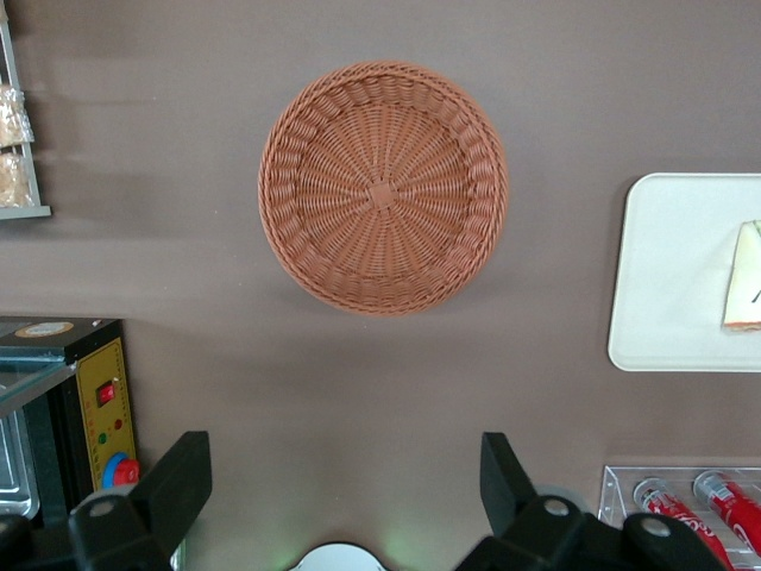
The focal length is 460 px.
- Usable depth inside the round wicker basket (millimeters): 48
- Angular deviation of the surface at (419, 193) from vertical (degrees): 90
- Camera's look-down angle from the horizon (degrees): 77
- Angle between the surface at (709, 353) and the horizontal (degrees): 0
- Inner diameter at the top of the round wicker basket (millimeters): 278
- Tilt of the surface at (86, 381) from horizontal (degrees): 90
